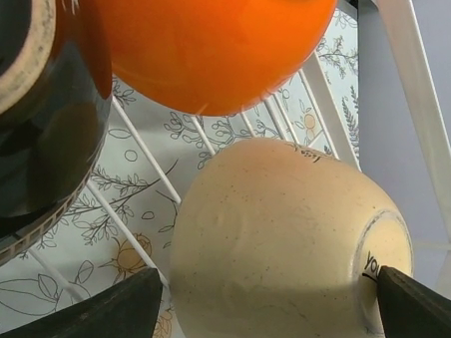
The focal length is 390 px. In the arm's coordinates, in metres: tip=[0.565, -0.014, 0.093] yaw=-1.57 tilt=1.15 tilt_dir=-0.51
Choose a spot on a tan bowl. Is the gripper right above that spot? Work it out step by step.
Tan bowl: pixel (285, 233)
Going straight down, the gripper lands at: (268, 276)
Offset right in the image: about -0.016 m (measured in the arm's xy plane; from this camera angle, the point appears right of the landing spot)
Offset up in the image: about 0.015 m
Image right, in the arm's axes = (cos(yaw), sin(yaw)) = (cos(-1.57), sin(-1.57)) = (0.001, -1.000)
Image up, in the arm's axes = (-sin(yaw), cos(yaw)) = (1.000, 0.001)
Move = offset right * image right + offset up * image up = -0.016 * (0.001, -1.000) + 0.015 * (1.000, 0.001) = (0.015, 0.016) m
New position = tip + move = (0.565, -0.014) + (0.015, 0.016) = (0.580, 0.002) m
Distance to move = sqrt(0.015^2 + 0.016^2) = 0.022 m
Lined up (within 0.02 m)? 0.022 >= 0.02, so no
